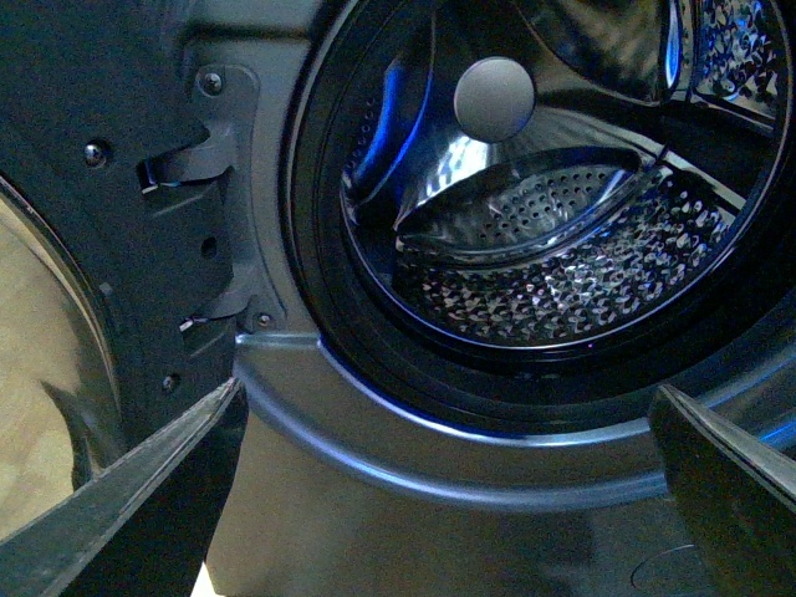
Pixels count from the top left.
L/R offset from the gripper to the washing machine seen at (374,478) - left 3 cm
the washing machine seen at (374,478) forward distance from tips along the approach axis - 21 cm
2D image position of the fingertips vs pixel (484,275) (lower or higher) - lower
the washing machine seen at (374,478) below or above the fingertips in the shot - below
